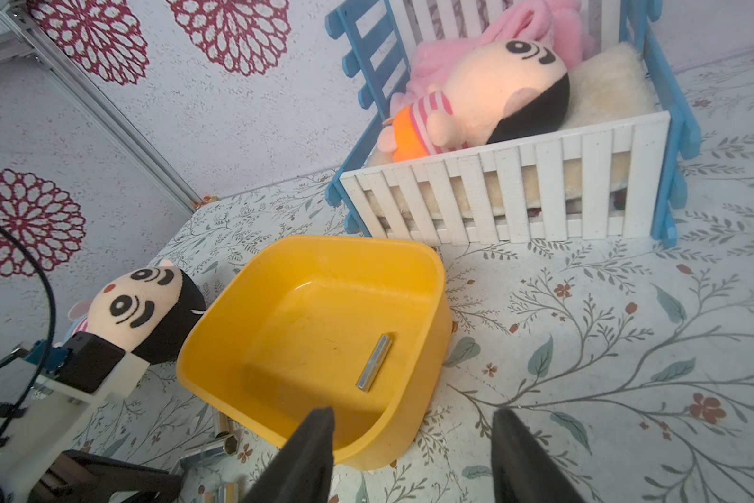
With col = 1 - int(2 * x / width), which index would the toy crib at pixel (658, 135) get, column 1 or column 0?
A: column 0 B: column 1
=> A
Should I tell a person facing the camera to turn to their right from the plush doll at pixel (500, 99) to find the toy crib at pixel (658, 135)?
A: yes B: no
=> B
